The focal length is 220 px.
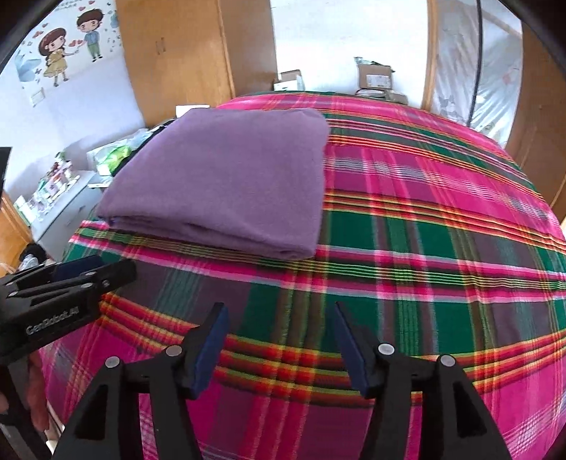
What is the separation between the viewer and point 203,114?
24.7 cm

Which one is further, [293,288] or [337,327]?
[293,288]

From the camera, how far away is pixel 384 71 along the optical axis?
896 millimetres

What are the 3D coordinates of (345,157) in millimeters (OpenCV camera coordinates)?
(72, -85, 241)

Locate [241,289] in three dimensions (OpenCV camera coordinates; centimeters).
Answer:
(-2.6, 3.8, 13.7)

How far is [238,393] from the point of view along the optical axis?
92 mm

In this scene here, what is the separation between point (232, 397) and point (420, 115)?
0.586m

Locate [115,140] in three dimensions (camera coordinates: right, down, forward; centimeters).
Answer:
(-110.3, -62.6, 107.2)

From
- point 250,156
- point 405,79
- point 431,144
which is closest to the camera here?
point 250,156

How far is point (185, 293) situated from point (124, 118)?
159.5cm

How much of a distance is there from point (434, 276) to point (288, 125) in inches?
7.26

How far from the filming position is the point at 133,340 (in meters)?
0.112

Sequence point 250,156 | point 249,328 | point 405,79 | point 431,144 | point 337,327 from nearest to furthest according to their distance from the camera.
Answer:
point 337,327 → point 249,328 → point 250,156 → point 431,144 → point 405,79

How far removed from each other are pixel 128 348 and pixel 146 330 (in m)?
0.021

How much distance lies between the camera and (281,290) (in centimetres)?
13.4

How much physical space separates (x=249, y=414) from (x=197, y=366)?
0.169 ft

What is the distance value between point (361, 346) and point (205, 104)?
1249 millimetres

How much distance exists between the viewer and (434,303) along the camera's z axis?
0.115m

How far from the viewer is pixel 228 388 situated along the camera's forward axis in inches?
3.70

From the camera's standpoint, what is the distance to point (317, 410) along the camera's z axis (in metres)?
0.083

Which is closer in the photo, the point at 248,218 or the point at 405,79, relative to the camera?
the point at 248,218

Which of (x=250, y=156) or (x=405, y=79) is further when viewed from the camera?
(x=405, y=79)

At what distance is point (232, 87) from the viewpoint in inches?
35.35
